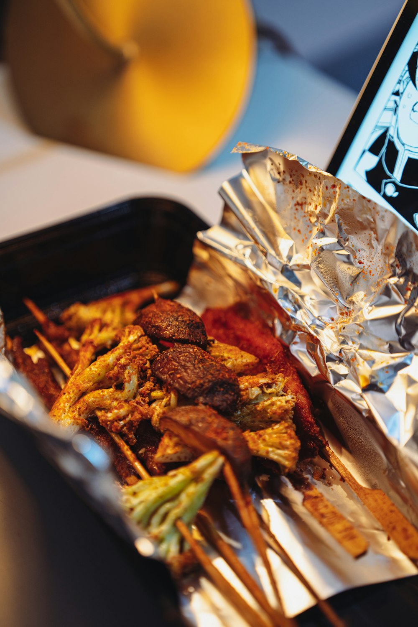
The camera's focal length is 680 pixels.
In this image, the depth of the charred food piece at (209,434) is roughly 11 inches.
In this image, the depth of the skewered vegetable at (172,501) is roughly 11 inches.
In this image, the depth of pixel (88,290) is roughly 17 inches.
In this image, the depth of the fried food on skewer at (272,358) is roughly 14 inches.
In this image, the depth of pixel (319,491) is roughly 12 inches.
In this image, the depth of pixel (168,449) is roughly 11 inches.
